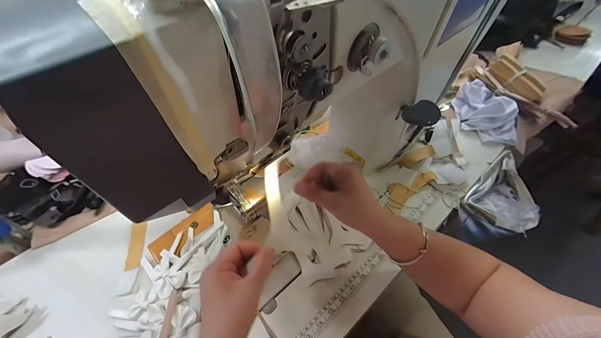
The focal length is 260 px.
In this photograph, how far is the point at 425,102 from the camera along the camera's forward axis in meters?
0.40

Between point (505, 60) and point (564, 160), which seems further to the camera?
point (564, 160)

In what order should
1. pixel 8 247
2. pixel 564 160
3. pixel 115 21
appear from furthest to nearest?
pixel 564 160, pixel 8 247, pixel 115 21

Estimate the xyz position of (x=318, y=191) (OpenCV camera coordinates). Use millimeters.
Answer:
(21, 27, 314)

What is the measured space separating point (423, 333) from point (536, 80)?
67.1 cm

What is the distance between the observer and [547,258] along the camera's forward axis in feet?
3.56

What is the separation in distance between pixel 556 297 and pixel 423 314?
0.919ft

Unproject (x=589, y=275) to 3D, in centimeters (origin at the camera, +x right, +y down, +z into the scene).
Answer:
(113.4, 42.0, 102.4)

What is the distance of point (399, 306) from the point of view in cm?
52.3

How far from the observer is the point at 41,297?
1.499ft

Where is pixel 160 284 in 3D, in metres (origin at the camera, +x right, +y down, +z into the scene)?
(-0.225, 0.185, 0.419)

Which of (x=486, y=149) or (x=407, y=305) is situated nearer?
(x=407, y=305)

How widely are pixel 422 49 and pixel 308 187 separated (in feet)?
0.68

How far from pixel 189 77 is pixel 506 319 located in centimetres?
40.4

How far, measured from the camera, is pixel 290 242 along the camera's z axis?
1.039 feet

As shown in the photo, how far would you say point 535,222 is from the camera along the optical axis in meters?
0.52

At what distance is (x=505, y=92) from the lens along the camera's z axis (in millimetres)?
673

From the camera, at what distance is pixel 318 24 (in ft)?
0.57

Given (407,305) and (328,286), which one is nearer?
(328,286)

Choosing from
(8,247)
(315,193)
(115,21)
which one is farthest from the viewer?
(8,247)

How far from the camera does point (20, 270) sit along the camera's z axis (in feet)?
1.62

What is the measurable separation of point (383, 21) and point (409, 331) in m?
0.54

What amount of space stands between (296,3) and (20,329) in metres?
0.63
